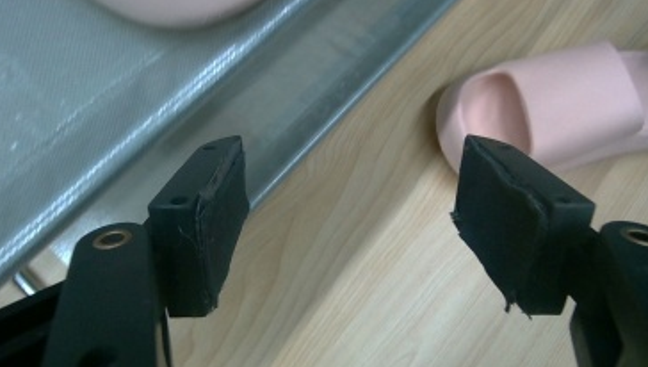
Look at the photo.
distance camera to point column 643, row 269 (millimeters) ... 61
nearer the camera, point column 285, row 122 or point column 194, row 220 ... point column 194, row 220
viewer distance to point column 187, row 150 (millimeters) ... 315
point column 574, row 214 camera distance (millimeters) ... 72
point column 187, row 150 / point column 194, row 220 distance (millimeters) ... 257
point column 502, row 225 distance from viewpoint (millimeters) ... 88
